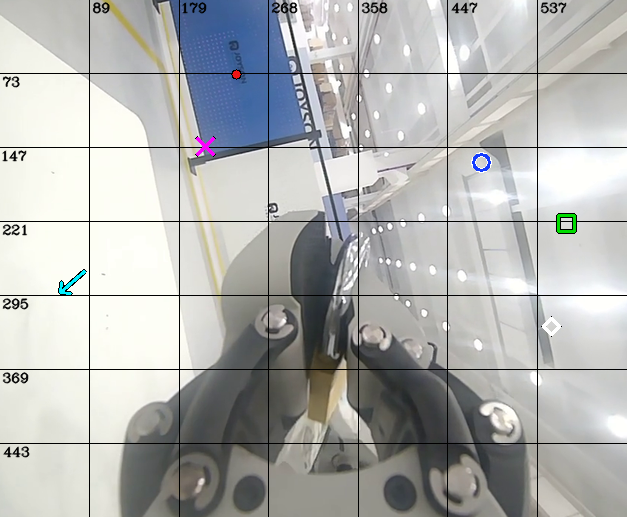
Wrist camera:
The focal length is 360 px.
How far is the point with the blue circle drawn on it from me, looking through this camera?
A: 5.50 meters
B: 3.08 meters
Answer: A
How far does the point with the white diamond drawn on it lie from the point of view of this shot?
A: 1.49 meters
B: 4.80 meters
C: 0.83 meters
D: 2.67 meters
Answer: B
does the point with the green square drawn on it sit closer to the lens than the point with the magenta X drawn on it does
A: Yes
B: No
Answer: B
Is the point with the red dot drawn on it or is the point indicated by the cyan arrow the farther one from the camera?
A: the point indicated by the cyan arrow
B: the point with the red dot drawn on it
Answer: B
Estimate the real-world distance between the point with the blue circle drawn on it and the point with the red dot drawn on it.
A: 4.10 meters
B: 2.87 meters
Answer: A
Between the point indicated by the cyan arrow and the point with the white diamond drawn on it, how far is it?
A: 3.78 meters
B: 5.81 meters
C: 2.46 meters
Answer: B
